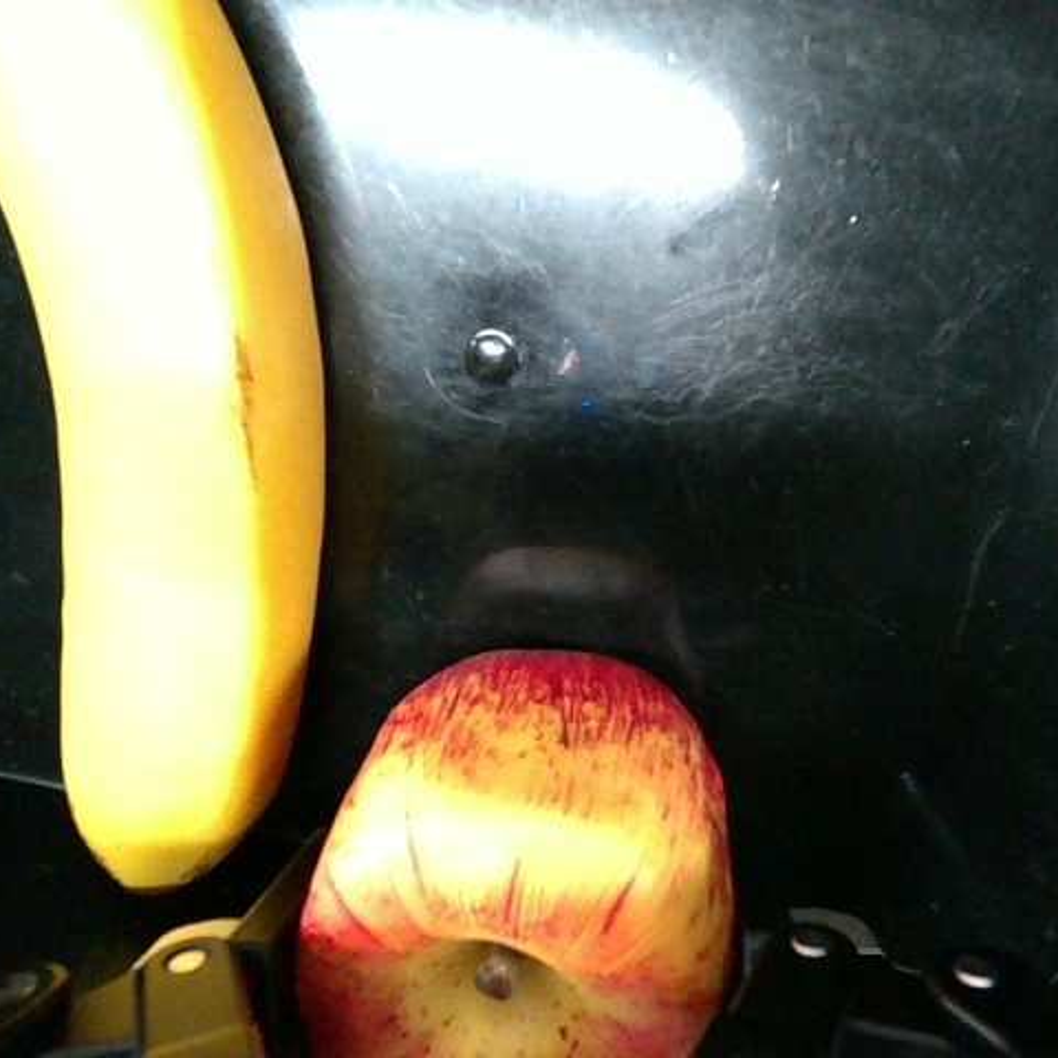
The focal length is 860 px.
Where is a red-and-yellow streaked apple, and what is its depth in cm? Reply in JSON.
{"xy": [516, 860], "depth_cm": 10.8}
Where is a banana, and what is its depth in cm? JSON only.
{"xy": [166, 441], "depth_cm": 12.3}
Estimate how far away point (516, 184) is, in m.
0.147
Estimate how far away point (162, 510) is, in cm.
12.6
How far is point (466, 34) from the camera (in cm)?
14.0
